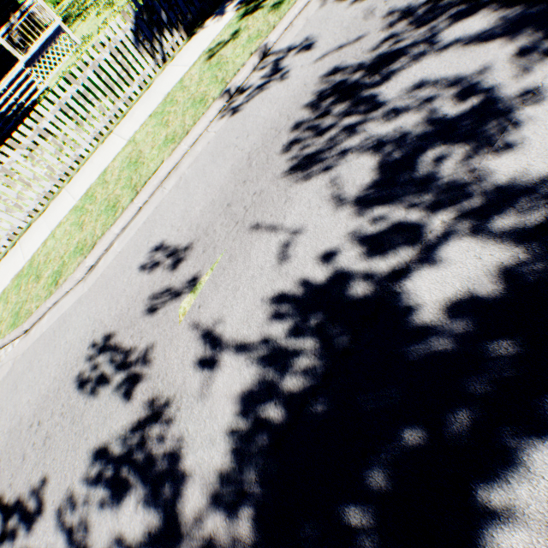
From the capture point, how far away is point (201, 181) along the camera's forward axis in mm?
4469

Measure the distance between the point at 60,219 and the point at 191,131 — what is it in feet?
11.9

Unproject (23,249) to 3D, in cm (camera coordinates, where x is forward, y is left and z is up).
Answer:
(626, 572, 56)

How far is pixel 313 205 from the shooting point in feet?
10.6

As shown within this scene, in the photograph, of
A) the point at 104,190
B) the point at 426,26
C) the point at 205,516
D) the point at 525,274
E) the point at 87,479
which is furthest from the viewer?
the point at 104,190

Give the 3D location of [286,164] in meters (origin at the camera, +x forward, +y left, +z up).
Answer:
(3.74, -0.17, 1.49)

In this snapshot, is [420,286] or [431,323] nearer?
[431,323]

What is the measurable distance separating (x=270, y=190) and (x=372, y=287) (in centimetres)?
194

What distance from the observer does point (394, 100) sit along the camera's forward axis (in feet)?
11.0

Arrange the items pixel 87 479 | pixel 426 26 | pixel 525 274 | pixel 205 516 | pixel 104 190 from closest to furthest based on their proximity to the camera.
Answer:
pixel 525 274, pixel 205 516, pixel 87 479, pixel 426 26, pixel 104 190

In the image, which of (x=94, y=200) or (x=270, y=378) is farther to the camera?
(x=94, y=200)

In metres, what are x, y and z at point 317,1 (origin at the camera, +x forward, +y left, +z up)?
(5.20, -0.82, 5.18)

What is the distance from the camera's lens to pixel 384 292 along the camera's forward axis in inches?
97.9

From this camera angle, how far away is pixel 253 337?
9.50 ft

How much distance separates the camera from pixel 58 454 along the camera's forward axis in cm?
341

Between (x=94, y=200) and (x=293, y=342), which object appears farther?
(x=94, y=200)

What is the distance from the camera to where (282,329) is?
9.13 feet

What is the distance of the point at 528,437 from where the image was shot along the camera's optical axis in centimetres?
174

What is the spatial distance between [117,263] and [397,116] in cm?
462

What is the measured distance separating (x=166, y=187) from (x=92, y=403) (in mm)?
3520

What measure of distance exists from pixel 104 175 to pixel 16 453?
5.09 metres

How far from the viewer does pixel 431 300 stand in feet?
7.52

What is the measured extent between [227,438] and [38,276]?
5.24m
